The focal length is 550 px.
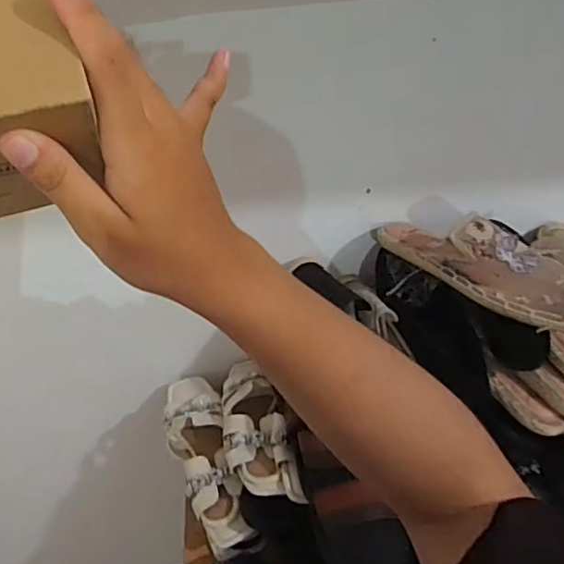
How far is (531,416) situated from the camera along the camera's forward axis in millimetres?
706

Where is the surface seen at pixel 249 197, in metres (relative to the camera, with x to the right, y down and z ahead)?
(-0.052, -0.125, 0.772)

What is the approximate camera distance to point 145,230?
224mm

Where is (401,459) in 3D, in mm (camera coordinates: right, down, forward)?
(57, 87, 318)

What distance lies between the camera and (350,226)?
2.765 ft

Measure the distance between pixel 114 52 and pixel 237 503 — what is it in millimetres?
704

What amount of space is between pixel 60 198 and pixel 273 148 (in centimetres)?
56.9

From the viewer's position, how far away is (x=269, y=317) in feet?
0.896

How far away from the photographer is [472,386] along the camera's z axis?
28.79 inches

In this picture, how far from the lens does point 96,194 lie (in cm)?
21.5

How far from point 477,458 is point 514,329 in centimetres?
40.8

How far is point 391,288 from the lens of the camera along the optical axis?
2.595 feet

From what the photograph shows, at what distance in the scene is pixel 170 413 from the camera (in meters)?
0.878

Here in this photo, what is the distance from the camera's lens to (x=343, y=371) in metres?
0.294

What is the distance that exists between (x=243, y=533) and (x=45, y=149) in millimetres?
668

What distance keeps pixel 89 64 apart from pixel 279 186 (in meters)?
0.607

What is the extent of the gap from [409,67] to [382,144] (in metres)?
0.106

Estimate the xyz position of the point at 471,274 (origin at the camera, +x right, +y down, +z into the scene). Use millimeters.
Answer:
(214, -19, 713)
